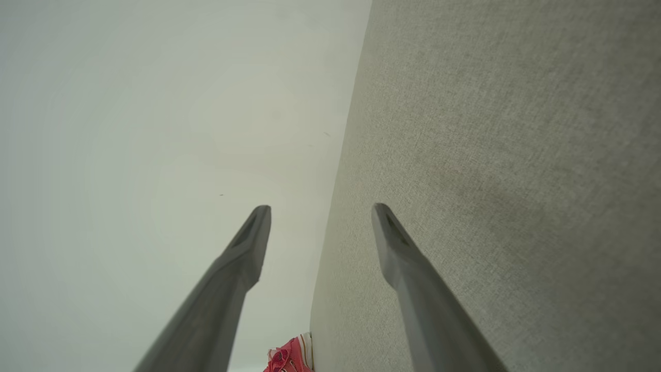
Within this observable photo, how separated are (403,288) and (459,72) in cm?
14.6

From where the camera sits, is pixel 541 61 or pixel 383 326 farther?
pixel 383 326

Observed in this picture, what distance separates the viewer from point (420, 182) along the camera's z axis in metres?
0.194

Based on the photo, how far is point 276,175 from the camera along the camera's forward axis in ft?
2.214

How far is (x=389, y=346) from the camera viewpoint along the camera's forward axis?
0.234 m

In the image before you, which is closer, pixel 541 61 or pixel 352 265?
pixel 541 61

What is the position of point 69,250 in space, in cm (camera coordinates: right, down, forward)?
(-77.1, 13.3, 71.1)

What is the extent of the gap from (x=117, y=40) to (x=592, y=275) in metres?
0.734

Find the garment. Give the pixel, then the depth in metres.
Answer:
(289,356), 0.601 metres

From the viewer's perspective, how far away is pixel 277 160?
0.652 m

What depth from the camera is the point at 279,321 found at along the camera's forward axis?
1047 mm

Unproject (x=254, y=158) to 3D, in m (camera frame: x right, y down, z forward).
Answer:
(-0.194, -0.121, 0.642)

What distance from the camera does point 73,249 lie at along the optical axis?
2.336 ft

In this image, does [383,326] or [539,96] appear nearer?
[539,96]

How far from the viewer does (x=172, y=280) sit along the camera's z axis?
84.3 centimetres

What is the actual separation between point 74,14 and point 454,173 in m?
0.714

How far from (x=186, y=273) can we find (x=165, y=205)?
26.8cm

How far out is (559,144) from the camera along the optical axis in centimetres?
10.5
